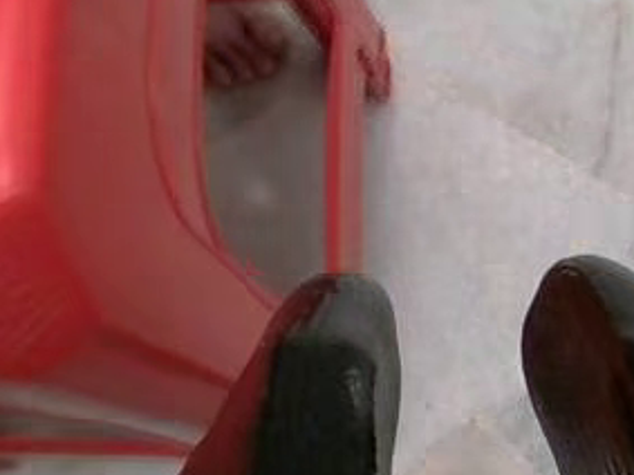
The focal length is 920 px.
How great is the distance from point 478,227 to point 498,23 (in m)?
0.17

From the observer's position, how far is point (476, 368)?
0.67 metres

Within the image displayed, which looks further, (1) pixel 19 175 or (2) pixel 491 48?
(2) pixel 491 48

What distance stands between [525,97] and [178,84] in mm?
447

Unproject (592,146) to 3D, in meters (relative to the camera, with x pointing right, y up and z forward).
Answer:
(0.214, 0.070, 0.694)

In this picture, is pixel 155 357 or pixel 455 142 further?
pixel 455 142

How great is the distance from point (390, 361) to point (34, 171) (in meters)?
0.16

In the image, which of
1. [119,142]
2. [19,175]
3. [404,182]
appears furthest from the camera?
[404,182]

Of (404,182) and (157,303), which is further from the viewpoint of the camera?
(404,182)

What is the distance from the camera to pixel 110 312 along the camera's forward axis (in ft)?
0.88

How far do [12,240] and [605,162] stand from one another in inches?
21.60

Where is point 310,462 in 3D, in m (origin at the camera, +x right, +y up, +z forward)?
(0.000, -0.015, 0.063)

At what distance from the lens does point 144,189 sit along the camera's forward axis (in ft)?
0.96

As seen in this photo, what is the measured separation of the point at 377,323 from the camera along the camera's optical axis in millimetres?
90

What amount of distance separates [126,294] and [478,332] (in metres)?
0.44

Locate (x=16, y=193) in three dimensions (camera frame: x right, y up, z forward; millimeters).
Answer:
(-73, 11, 229)

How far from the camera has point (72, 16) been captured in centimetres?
25.5

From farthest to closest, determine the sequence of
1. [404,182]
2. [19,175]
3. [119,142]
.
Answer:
[404,182]
[119,142]
[19,175]

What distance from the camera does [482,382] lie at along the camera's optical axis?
0.66 m

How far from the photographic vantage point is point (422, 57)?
73.6cm

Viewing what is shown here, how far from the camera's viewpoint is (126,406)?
1.059 ft

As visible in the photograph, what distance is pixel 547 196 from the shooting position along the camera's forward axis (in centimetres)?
69.0

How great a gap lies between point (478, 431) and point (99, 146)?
0.46 meters
